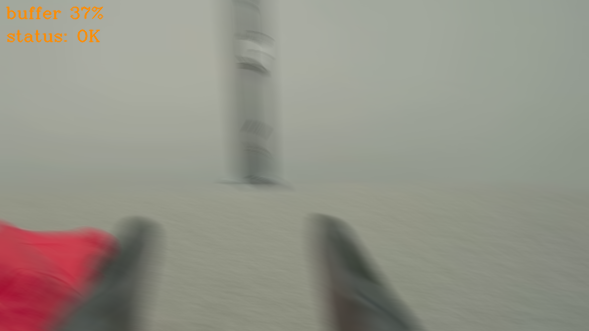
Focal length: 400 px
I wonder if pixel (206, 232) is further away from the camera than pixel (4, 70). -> No
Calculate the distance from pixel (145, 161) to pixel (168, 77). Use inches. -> 6.9 inches
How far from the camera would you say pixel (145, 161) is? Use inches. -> 29.6 inches
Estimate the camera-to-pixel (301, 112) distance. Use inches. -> 29.0 inches
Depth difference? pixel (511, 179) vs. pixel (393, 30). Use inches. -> 4.2 inches
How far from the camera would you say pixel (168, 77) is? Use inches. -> 27.2 inches
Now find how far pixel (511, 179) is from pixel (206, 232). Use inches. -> 25.0 inches
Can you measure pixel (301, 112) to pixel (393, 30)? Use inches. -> 7.6 inches
